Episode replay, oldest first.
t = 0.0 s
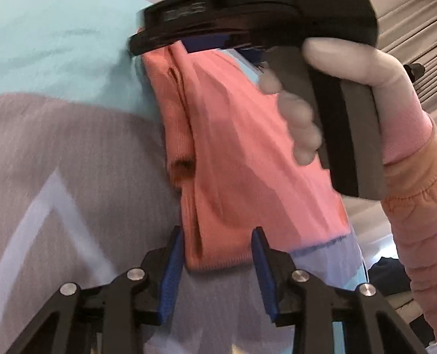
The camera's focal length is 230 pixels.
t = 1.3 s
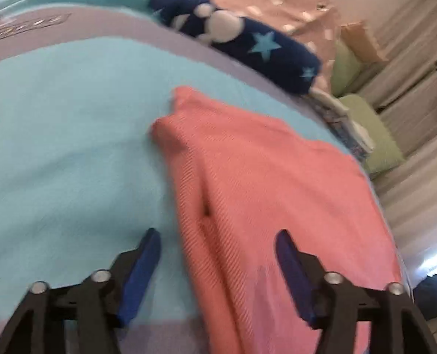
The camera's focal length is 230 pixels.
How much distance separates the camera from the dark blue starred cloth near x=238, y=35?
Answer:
about 0.339 m
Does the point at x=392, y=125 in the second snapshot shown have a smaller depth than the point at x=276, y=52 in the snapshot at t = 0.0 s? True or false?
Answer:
false
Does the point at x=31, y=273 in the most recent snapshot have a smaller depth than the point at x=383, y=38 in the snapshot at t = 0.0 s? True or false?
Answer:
true
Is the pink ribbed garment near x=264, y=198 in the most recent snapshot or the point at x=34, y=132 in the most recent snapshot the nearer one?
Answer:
the point at x=34, y=132 in the most recent snapshot
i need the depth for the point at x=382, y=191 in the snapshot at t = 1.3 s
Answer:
about 1.199 m
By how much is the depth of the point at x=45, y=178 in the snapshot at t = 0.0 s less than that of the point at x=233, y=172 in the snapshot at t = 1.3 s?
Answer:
0.078 m
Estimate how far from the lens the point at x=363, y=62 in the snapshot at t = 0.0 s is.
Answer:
about 0.079 m
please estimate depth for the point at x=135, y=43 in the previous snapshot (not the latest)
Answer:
about 0.137 m
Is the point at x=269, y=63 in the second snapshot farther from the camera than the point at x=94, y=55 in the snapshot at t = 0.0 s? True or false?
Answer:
true
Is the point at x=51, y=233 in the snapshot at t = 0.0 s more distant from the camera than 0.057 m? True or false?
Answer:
true
